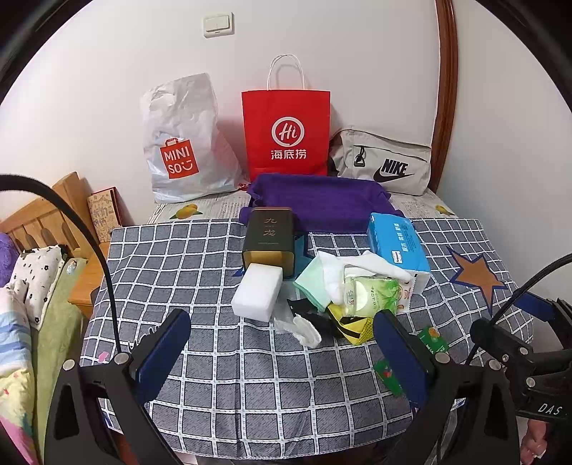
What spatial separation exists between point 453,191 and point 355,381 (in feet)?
2.685

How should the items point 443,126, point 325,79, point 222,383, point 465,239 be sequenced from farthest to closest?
point 443,126 → point 325,79 → point 465,239 → point 222,383

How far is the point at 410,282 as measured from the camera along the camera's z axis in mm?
288

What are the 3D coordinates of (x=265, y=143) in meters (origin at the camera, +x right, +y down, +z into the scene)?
(-0.045, -0.280, 0.541)

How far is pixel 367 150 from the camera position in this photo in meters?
0.553

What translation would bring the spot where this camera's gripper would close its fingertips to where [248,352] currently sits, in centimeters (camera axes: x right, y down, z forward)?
(-4.2, 9.5, 12.1)

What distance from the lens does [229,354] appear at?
0.256 m

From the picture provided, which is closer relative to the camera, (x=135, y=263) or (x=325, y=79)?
(x=135, y=263)

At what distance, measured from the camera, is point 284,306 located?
31.2cm

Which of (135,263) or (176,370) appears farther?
(135,263)

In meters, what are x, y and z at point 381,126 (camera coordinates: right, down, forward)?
(0.352, -0.430, 0.632)

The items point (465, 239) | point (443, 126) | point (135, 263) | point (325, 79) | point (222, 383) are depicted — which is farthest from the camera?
point (443, 126)

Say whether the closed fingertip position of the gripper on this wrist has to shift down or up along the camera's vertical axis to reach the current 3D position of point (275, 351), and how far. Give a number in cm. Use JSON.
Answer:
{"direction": "down", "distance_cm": 9.8}

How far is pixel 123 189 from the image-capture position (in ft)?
2.206

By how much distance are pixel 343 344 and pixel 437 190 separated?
2.749ft

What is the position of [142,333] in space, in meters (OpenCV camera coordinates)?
(-0.210, 0.127, 0.264)

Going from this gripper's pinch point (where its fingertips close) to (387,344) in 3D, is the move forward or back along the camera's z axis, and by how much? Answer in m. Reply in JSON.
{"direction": "back", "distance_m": 0.041}

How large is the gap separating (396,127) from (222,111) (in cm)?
60.5

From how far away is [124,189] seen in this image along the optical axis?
67.1 centimetres

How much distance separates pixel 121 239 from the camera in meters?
0.408

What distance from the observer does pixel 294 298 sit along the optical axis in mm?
322

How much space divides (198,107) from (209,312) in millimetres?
430

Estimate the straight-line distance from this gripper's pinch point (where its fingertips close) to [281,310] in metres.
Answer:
0.185

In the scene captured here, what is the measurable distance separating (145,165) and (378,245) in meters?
0.769

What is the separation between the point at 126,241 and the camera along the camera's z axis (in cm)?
41.0

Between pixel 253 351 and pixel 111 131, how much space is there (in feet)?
2.750

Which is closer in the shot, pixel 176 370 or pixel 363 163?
pixel 176 370
